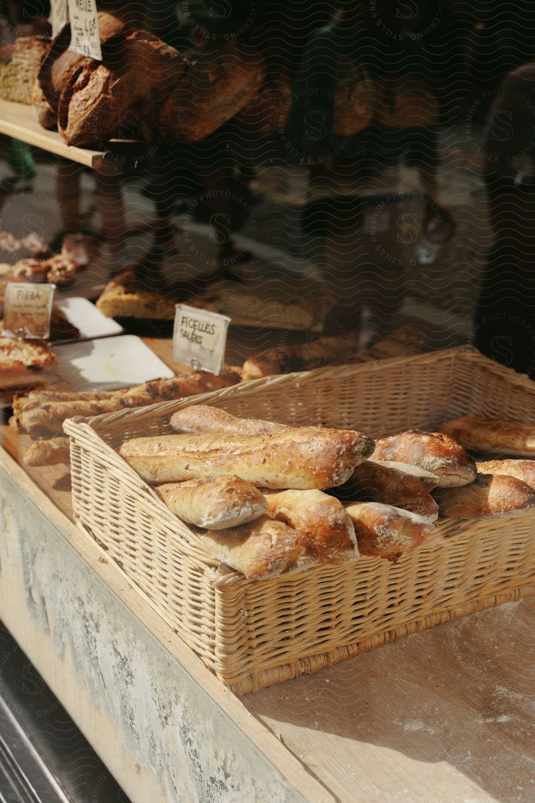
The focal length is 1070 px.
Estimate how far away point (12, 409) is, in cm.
177.5
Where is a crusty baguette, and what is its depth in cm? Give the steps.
Location: (252, 457)
Opposite edges: (122, 455), (370, 450)
Span in the image = sqrt((370 - 122)^2 + (455 - 450)^2) = 248 px
Actual span ≈ 30.2 cm
Depth = focal length * actual span / span in the image = 1070 * 30.2 / 248 = 130.3 cm
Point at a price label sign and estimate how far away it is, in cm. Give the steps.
Location: (199, 338)
Opposite edges: (186, 304), (216, 375)
Span in the image = sqrt((216 - 186)^2 + (375 - 304)^2) = 77 px
Actual span ≈ 12.8 cm
Depth = focal length * actual span / span in the image = 1070 * 12.8 / 77 = 177.9 cm
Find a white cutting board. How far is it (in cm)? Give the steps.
Location: (108, 364)
Opposite edges: (55, 365), (167, 365)
Span in the image = 167 - 55 = 112 px
Actual span ≈ 20.1 cm
Depth = focal length * actual span / span in the image = 1070 * 20.1 / 112 = 192.0 cm
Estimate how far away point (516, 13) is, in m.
1.500
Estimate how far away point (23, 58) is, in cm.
168.2
